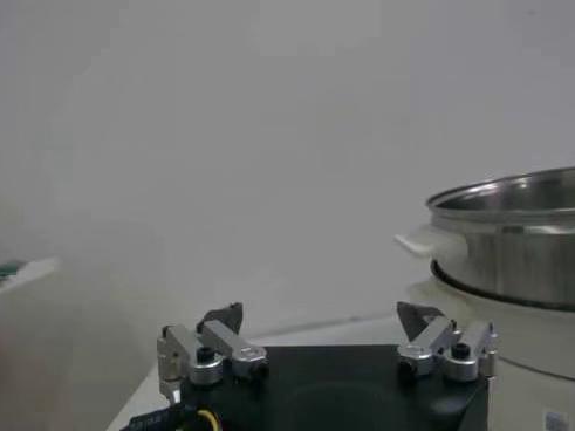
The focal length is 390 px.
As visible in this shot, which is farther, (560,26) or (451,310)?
(560,26)

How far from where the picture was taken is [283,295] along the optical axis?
66.8 cm

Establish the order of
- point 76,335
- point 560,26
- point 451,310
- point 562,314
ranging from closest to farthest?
point 562,314 < point 451,310 < point 560,26 < point 76,335

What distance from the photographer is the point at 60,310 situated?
0.688 m

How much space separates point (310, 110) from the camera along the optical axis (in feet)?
2.074

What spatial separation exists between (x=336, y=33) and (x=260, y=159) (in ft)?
0.778

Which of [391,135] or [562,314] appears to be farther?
[391,135]

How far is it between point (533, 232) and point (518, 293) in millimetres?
52

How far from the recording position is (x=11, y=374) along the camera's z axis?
27.87 inches

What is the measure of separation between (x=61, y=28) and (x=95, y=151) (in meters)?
0.199

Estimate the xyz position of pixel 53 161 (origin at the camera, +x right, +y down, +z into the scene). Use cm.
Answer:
(-39.2, -9.1, 65.4)

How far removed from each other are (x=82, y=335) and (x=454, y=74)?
0.782 m

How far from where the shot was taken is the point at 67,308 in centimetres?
68.7

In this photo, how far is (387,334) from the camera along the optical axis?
59.4cm

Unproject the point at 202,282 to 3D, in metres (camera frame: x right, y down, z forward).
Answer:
(-0.148, 0.117, 0.671)

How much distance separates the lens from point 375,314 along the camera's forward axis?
0.665 meters

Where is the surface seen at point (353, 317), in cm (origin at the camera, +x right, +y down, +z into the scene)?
(11.5, 17.9, 66.6)

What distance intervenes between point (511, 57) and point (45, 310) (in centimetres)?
90.6

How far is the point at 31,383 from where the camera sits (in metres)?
0.708

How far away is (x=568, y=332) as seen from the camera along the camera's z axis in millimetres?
263

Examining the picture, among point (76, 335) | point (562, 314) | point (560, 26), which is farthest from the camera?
point (76, 335)

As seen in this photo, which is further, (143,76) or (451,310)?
(143,76)

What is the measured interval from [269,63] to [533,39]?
0.432 metres
